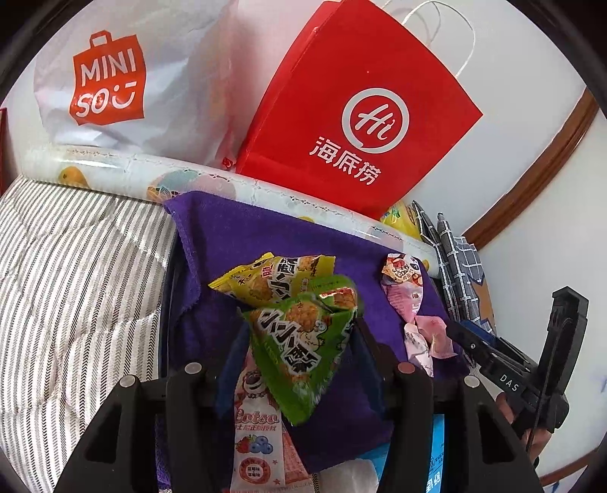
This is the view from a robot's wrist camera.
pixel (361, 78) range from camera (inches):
7.0
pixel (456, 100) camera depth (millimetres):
181
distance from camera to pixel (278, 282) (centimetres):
15.2
